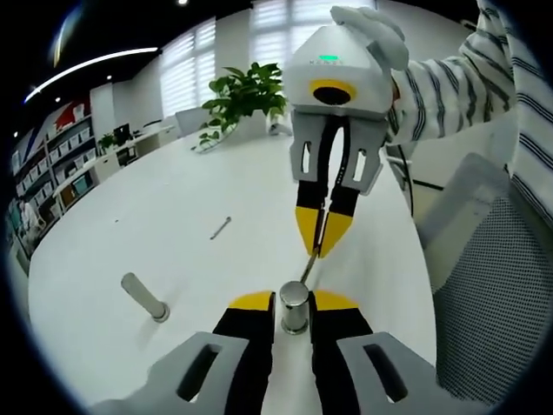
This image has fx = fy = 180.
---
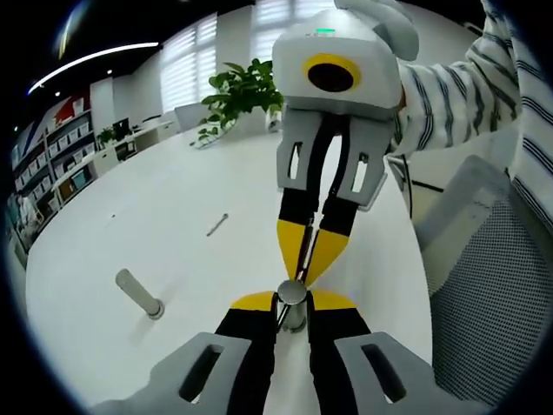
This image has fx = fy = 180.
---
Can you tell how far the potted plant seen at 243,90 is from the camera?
649 mm
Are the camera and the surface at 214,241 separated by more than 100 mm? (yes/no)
yes
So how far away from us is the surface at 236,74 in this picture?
637 mm
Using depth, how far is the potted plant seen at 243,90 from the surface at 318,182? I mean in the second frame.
721 mm
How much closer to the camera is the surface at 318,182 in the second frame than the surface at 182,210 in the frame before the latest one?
199 mm
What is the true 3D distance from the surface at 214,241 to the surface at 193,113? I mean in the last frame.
1294 mm
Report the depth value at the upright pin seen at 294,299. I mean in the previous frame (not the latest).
109 mm
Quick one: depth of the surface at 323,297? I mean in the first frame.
96 mm
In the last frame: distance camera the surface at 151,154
707 mm
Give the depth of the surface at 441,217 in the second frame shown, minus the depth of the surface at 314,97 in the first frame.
104 mm
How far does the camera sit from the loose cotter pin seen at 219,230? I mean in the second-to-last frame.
274 mm
